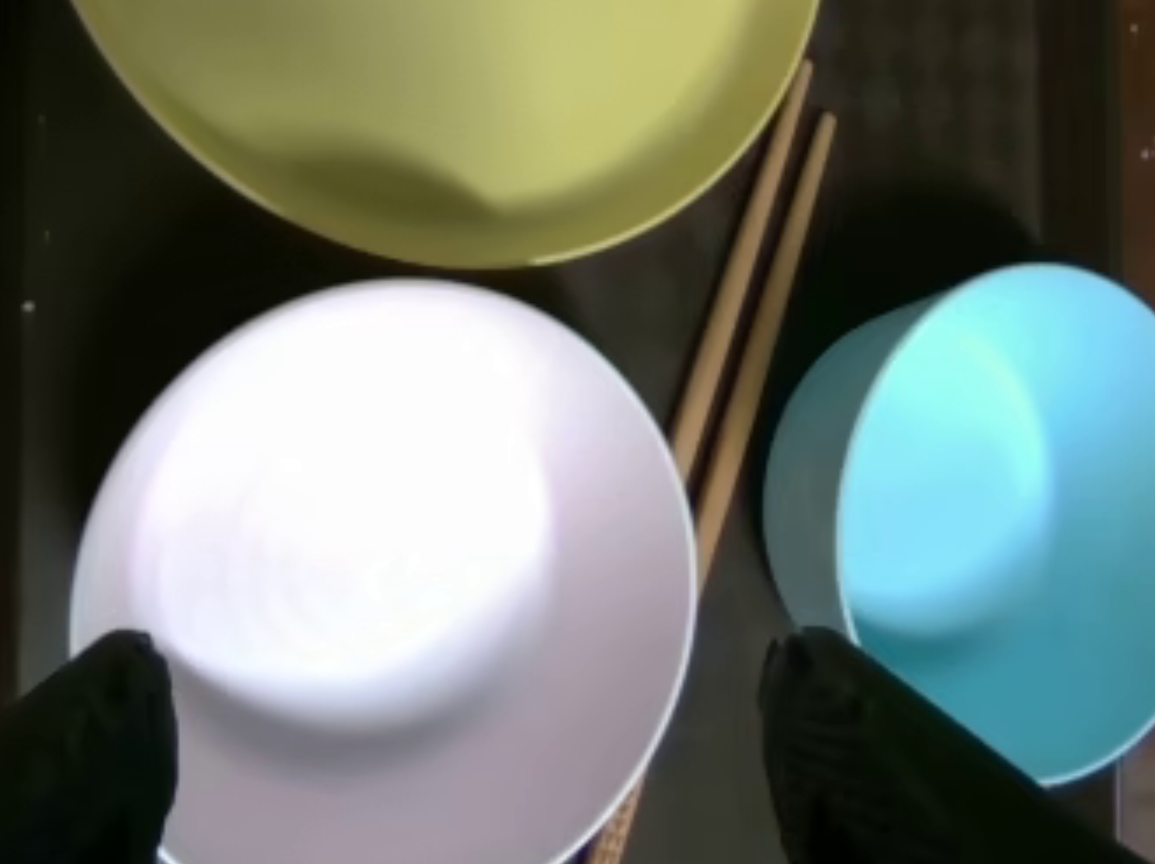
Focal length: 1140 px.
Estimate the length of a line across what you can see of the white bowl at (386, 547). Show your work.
True size ~ 11.8 cm
Edges: (75, 598), (694, 598)
Apparent size = 694 - 75 = 619 px
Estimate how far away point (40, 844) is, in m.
0.077
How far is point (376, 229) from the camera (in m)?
0.244
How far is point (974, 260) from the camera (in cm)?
31.6
